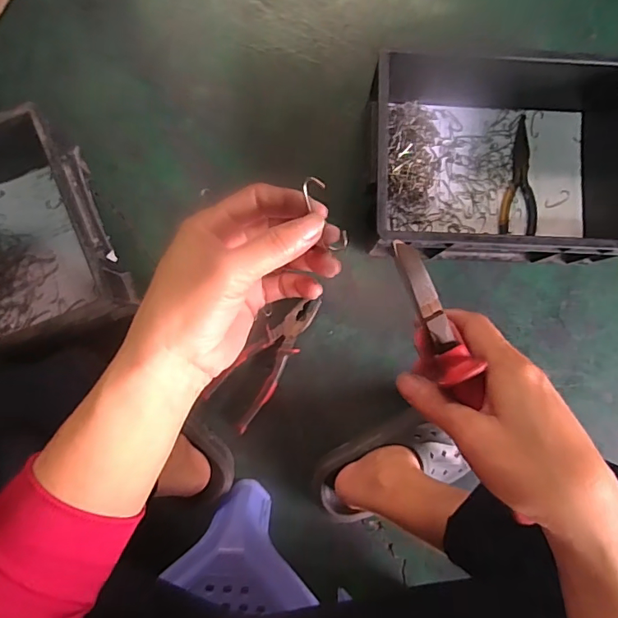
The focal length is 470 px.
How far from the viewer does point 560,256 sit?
66.4cm

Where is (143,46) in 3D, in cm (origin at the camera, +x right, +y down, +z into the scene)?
(-23.6, -37.4, 68.5)

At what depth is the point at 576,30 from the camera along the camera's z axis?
2.361 feet

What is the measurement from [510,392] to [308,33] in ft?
2.099

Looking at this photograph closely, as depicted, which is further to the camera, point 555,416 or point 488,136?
point 488,136

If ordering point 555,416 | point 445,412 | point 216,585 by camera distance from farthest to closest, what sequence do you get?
point 216,585
point 445,412
point 555,416

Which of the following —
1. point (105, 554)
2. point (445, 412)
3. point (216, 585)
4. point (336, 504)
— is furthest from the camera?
point (336, 504)

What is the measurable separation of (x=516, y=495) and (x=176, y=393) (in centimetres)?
17.0

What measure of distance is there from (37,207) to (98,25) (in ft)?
0.943

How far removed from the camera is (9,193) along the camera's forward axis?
644 mm

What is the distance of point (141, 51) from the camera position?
2.241 ft

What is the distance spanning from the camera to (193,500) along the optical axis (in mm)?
553

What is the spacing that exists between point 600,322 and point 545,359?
11.0 cm

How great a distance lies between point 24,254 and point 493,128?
2.237 ft

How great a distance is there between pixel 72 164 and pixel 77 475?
1.400 ft

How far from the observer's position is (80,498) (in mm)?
243

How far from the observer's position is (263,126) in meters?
0.681

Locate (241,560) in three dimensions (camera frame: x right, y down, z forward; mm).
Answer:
(-69, 256, 479)

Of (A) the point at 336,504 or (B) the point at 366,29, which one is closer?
(A) the point at 336,504

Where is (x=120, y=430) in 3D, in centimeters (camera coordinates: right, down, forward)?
(-9.5, 6.2, 24.0)

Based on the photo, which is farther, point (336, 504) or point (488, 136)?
point (488, 136)

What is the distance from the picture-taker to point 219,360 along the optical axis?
0.254m

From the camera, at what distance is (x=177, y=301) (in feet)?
0.744
